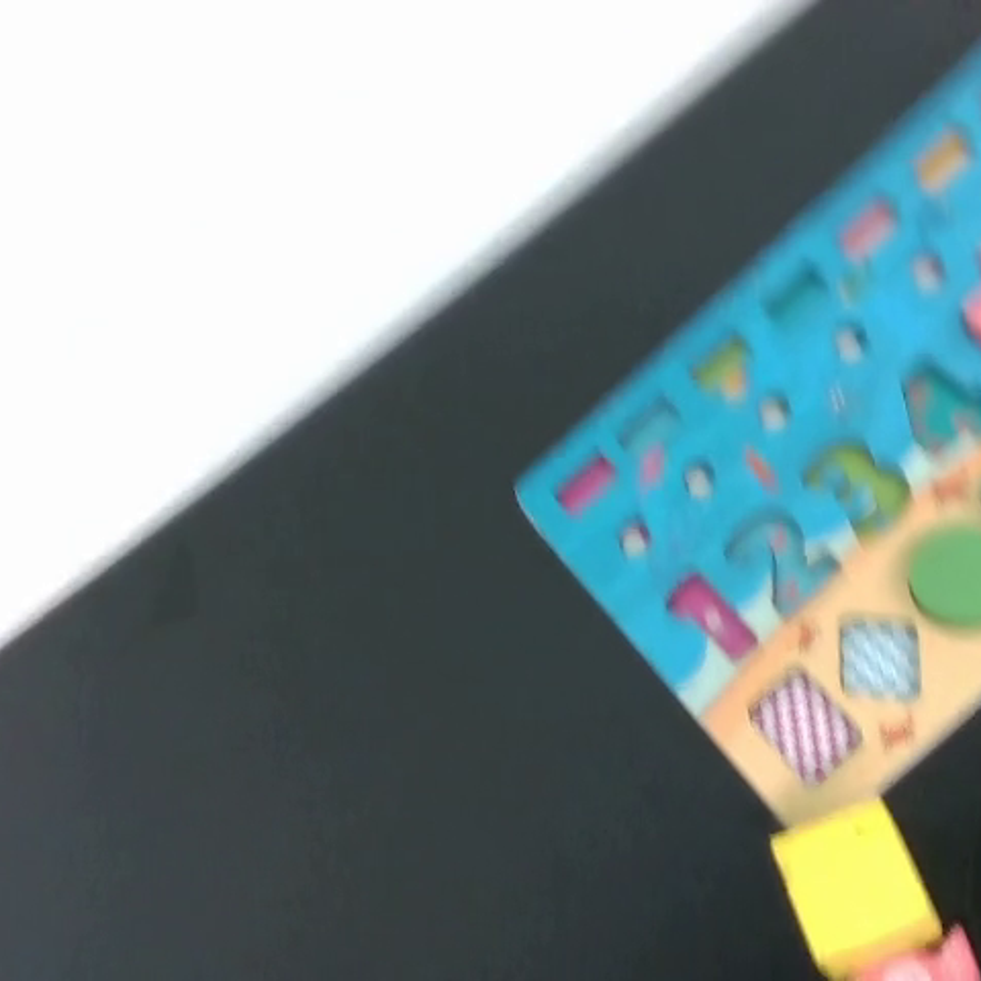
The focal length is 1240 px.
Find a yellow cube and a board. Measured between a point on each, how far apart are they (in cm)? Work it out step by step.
Yellow cube: at (855, 885), depth ≈ 36.2 cm
Board: at (763, 419), depth ≈ 49.5 cm
Offset in the image plane ≈ 14.4 cm
Depth offset = 49.5 - 36.2 = 13.3 cm
Distance = √(offset in the image plane² + depth offset²) = √(14.4² + 13.3²) = 19.6 cm
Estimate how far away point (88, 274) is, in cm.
49.4
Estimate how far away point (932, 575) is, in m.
0.433
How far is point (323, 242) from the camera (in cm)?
54.4
